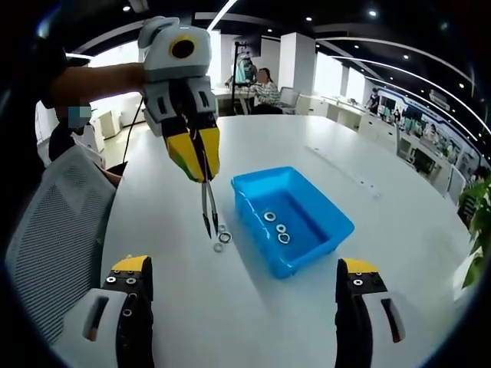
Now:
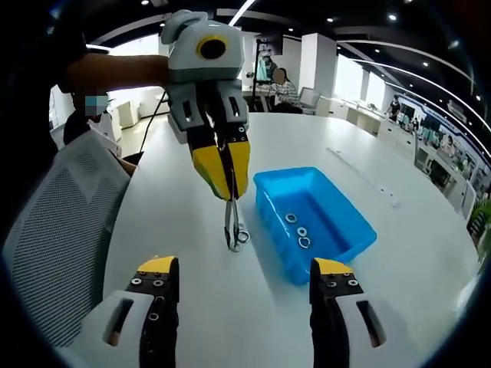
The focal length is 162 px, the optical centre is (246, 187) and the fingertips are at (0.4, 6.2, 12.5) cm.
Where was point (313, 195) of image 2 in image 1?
[291, 193]
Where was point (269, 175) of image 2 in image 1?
[247, 177]
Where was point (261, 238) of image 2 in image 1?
[242, 238]
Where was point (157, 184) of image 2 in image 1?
[141, 194]
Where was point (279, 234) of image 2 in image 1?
[259, 233]
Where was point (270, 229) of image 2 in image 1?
[250, 228]
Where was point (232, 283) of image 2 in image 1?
[216, 281]
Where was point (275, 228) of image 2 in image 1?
[255, 227]
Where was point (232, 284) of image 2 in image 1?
[216, 282]
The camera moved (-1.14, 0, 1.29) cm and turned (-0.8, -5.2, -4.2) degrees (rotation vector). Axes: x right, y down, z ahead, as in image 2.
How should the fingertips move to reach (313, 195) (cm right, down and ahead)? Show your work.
Same point in image 1: (291, 193)
Lens distortion: small
Corrected for the turn = (291, 193) rotated by (0.8, 5.2, 4.2) degrees = (307, 195)
Disparity in x = 307 - 313 = -6 px, too small to triangulate
Depth ~ 27.7 cm
Right of the camera ~ 12.1 cm
Down from the camera ~ 1.4 cm
From the fingertips = (right, down, depth) - fingertips = (12.1, 1.4, 27.7) - (0.4, 6.2, 12.5) = (11.7, -4.8, 15.2) cm
Would the fingertips close on that exact spot? no
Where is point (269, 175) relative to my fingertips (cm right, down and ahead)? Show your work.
Same point in image 1: (247, 177)
Lens distortion: small
Corrected for the turn = (247, 177) rotated by (0.8, 5.2, 4.2) degrees = (263, 175)
Disparity in x = 263 - 269 = -6 px, too small to triangulate
Depth ~ 25.0 cm
Right of the camera = (x - centre x) * depth / focal length = (269 - 246) * 25.0 / 162 = 3.5 cm
Down from the camera = (y - centre y) * depth / focal length = (175 - 187) * 25.0 / 162 = -1.9 cm
From the fingertips = (right, down, depth) - fingertips = (3.5, -1.9, 25.0) - (0.4, 6.2, 12.5) = (3.1, -8.1, 12.5) cm
Would the fingertips close on that exact spot? no
